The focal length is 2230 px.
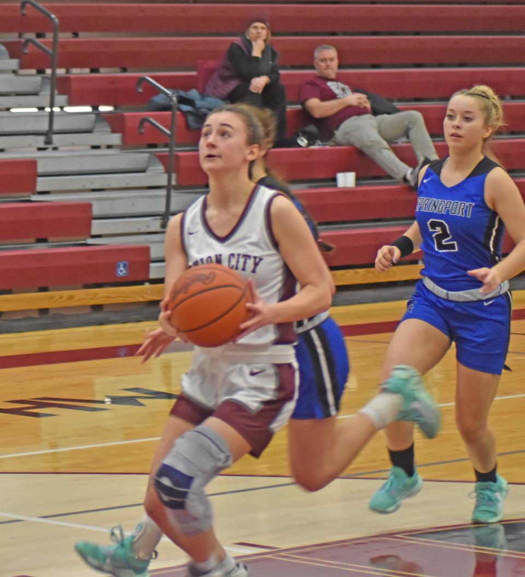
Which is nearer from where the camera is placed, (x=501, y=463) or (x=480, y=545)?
(x=480, y=545)

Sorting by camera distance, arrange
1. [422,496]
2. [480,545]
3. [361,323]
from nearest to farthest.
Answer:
[480,545] → [422,496] → [361,323]

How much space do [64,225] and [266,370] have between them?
12.6 m

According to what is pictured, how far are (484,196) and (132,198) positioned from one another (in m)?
11.9

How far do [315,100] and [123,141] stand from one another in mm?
1840

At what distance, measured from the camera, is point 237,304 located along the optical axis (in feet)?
18.8

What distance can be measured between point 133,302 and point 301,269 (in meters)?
12.5

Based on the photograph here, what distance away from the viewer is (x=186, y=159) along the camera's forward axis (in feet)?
65.0

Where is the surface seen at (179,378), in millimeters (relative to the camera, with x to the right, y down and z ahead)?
(-494, 533, 13221)

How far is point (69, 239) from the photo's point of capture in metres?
18.7

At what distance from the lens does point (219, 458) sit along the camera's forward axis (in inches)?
221

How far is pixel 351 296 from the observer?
1957cm

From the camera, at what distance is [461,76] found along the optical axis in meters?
23.8

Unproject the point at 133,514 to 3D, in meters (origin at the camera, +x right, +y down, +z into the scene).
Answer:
(-0.45, 0.79, 7.82)

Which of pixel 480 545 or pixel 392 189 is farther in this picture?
pixel 392 189

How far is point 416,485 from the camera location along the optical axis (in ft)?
25.3

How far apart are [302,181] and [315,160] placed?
1.30 ft

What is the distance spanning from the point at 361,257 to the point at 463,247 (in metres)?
12.6

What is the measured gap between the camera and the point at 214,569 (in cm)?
571

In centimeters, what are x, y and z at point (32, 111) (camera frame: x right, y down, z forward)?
(-207, -159, 2009)

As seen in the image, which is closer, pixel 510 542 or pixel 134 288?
pixel 510 542

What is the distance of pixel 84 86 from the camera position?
67.0ft

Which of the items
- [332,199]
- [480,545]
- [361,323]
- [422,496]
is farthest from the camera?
[332,199]
